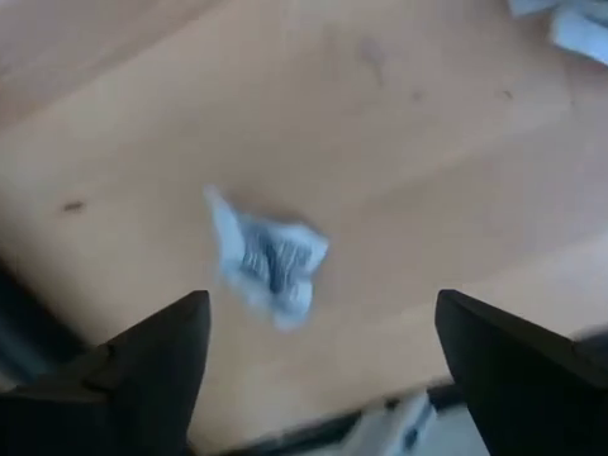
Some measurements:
[request] Align with the single silvery-white sachet @ (269, 259): left or right?
[reply] left
[request] vertical gripper-frame offset to the single silvery-white sachet @ (269, 259), in mm?
[reply] up by 4 mm
